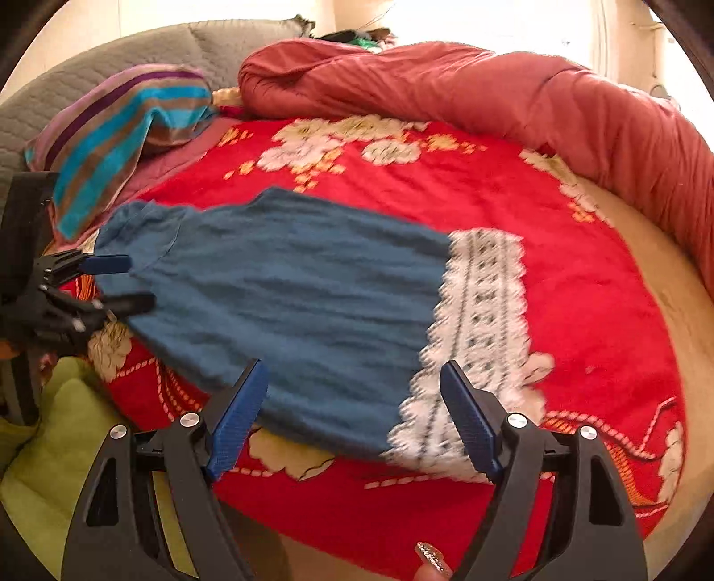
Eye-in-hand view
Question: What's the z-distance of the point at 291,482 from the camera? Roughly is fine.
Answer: 5 inches

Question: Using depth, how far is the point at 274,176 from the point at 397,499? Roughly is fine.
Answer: 17 inches

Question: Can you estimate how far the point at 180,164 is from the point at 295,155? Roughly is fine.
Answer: 15 inches

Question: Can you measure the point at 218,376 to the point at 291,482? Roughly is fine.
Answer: 3 inches

